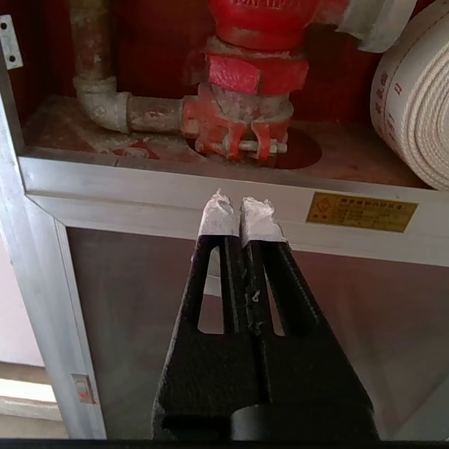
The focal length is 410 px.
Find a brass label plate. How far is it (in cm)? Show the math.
Pixel: (361, 212)
Endpoints: (310, 206), (411, 218)
Size in the image = √((411 - 310)² + (218 - 206)²) = 102 px
Real size ≈ 9.3 cm
Depth = focal length · real size / size in the image = 410 · 9.3 / 102 = 37.4 cm
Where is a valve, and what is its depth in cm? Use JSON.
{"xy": [257, 75], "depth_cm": 33.7}
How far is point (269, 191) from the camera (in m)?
0.360
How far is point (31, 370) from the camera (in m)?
1.026
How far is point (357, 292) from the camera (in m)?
0.438
